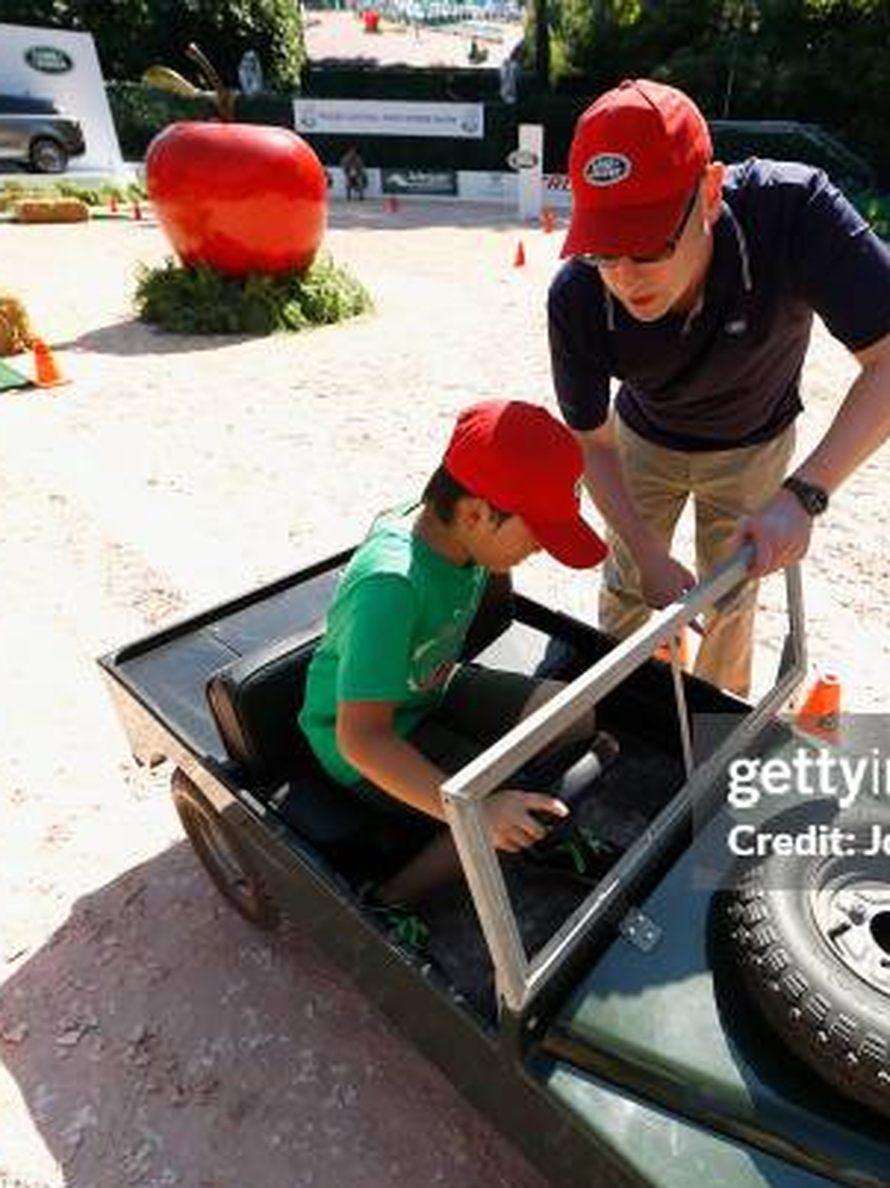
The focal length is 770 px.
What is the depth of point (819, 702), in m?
3.291
